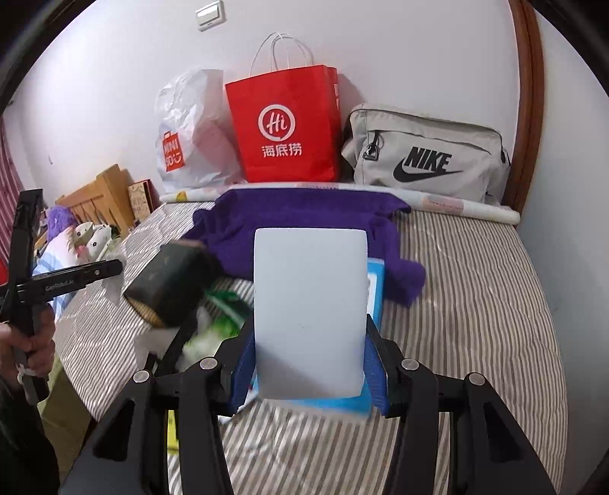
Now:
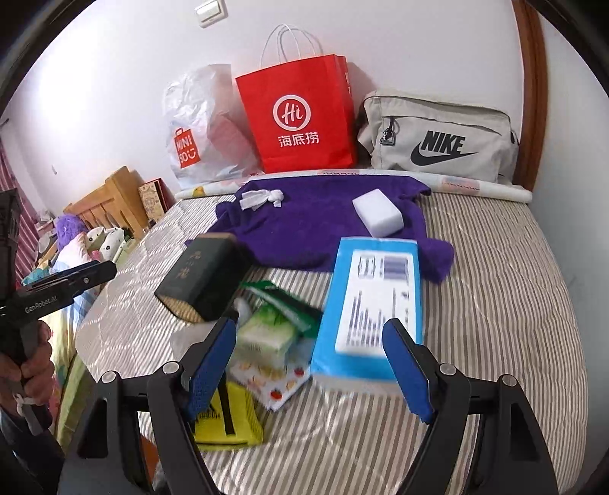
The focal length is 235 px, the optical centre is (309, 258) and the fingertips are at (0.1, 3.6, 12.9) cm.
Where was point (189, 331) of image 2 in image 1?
[153, 335]
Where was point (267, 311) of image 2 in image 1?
[225, 322]
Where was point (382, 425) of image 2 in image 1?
[331, 449]
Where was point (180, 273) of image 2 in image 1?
[148, 277]
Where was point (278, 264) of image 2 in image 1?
[246, 276]
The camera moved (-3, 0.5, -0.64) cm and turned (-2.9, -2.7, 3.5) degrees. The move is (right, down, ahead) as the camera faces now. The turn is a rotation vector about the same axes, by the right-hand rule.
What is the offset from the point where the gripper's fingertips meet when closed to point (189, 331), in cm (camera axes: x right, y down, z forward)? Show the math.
Match in image 1: (153, 335)
Lens distortion: too large to triangulate
Estimated depth ≈ 24.1 cm
Right of the camera ≈ -14.1 cm
Down from the camera ≈ 8.6 cm
From the fingertips = (right, down, depth) - fingertips = (-14.1, 8.6, 24.1) - (0.1, 3.6, 12.9) = (-14.2, 5.0, 11.2) cm
Would the fingertips close on that exact spot? no
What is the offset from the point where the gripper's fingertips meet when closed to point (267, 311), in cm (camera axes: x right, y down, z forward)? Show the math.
Match in image 1: (225, 322)
Lens distortion: too large to triangulate
Estimated depth ≈ 25.7 cm
Right of the camera ≈ -4.7 cm
Down from the camera ≈ 6.0 cm
From the fingertips = (right, down, depth) - fingertips = (-4.7, 6.0, 25.7) - (0.1, 3.6, 12.9) = (-4.8, 2.4, 12.8) cm
Would the fingertips close on that exact spot? no
